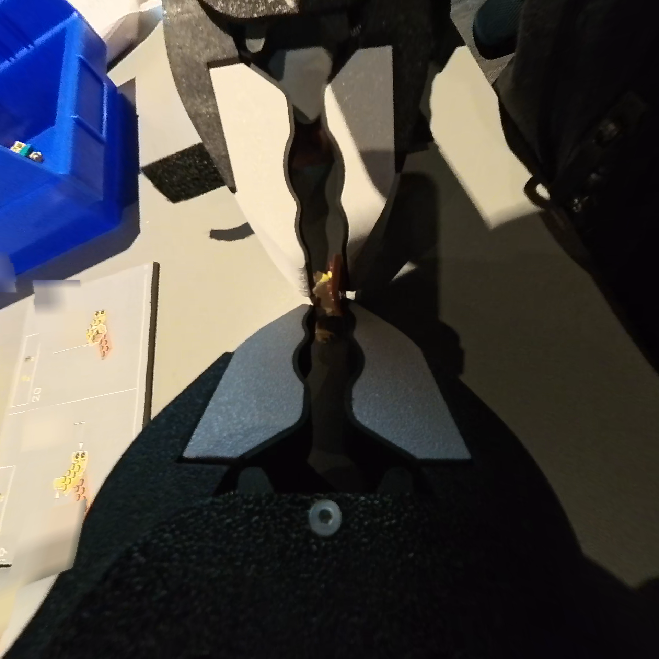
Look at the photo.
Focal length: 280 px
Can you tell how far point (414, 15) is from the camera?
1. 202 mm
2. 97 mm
2
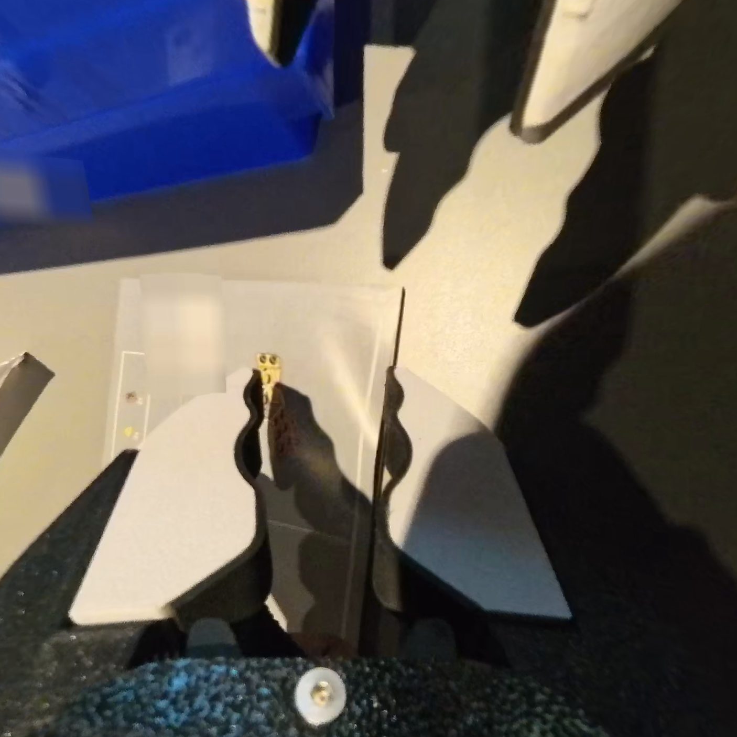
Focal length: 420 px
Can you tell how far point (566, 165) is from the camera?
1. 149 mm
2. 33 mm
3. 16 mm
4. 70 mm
1
